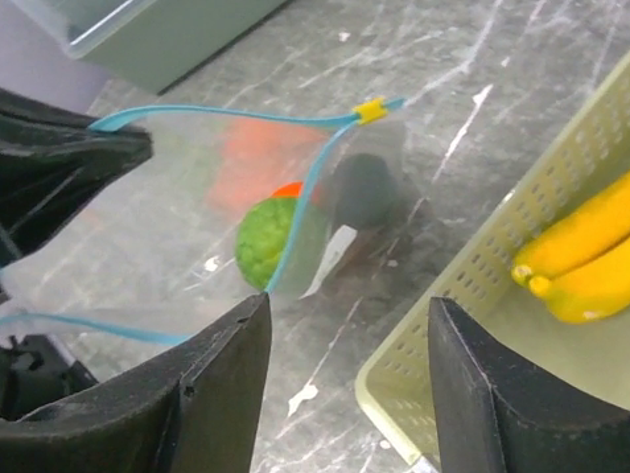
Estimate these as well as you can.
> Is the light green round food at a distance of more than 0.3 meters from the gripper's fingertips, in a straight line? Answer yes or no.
no
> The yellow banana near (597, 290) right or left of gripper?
right
